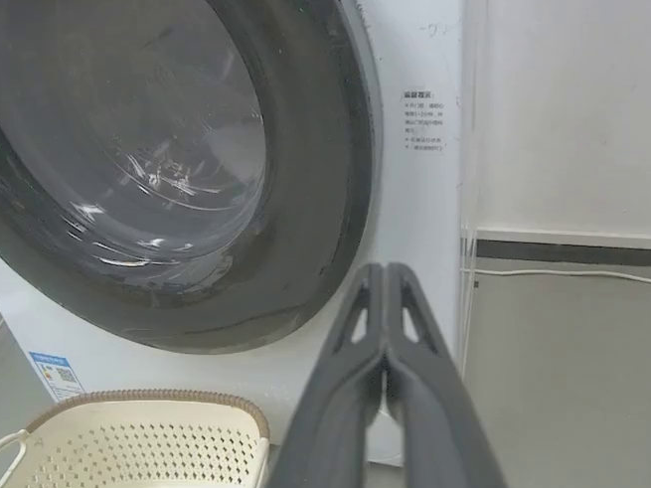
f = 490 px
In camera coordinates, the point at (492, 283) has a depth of 36.8 inches.
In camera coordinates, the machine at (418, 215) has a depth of 15.9 inches.
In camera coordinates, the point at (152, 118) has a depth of 19.5 inches.
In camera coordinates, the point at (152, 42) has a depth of 17.5 inches.
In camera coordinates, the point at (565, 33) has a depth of 29.3 inches.
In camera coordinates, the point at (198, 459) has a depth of 24.8 inches.
